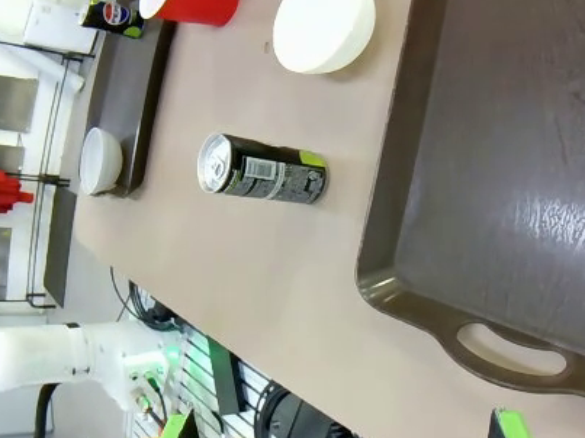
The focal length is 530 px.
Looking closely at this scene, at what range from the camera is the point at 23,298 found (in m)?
4.31

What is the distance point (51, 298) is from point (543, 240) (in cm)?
475.5

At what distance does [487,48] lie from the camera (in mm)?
378

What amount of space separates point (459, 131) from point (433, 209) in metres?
0.07

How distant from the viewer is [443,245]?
0.40 metres

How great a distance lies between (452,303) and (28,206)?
4519 mm

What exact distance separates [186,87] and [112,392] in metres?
0.62

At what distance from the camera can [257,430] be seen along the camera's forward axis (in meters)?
0.76

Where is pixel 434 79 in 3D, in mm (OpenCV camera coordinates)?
(115, -117, 414)

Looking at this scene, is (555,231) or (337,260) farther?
(337,260)

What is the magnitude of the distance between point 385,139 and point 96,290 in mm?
3458

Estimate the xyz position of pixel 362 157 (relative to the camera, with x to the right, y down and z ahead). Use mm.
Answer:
(63, -57, 474)

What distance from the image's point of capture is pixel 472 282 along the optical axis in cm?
37.3

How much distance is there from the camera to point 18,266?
4.24m

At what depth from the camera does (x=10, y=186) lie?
4017 millimetres

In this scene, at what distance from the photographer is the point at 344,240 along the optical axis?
482mm

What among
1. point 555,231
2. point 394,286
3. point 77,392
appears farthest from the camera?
point 77,392

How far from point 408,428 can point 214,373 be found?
0.53 m

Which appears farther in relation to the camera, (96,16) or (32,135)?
(32,135)

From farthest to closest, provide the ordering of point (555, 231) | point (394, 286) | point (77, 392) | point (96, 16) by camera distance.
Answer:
point (77, 392) → point (96, 16) → point (394, 286) → point (555, 231)

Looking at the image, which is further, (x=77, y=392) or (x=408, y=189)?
(x=77, y=392)

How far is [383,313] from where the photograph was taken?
43.8 cm

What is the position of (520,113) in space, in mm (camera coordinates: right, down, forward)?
(163, -79, 353)
